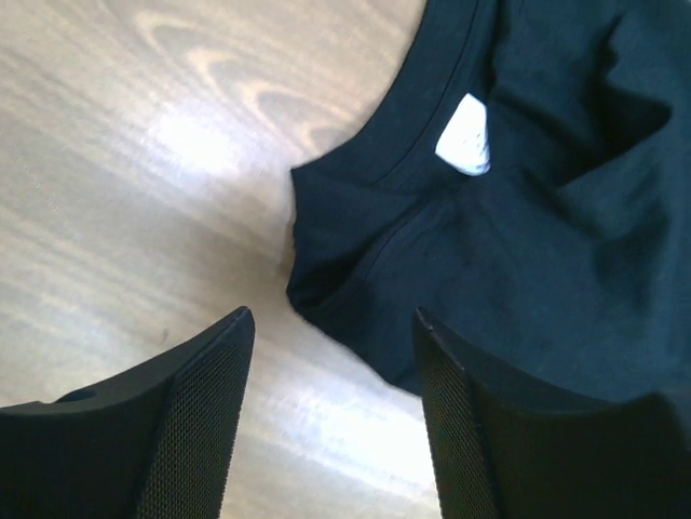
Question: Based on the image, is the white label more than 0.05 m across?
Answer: nope

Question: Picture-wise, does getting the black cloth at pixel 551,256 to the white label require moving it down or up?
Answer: up

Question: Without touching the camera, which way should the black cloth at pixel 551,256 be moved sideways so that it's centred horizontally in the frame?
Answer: left

